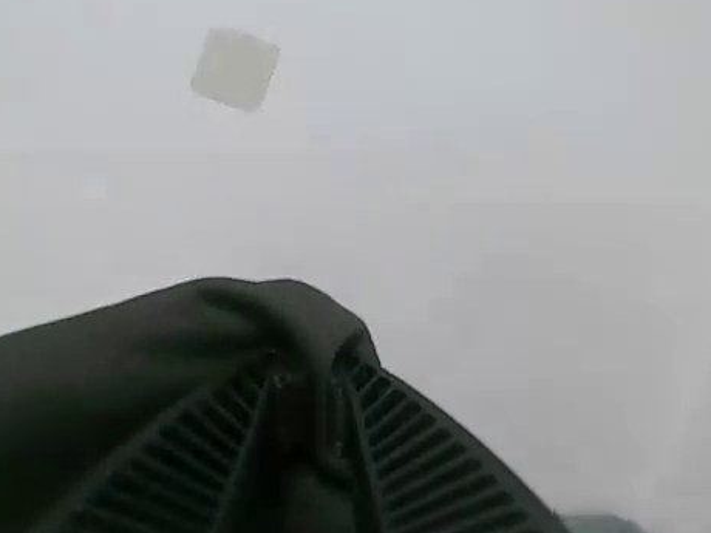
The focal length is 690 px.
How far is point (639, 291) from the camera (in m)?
0.675
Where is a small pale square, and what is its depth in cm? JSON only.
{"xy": [235, 68], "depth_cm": 54.7}
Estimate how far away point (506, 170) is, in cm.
61.0
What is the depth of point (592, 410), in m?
0.719
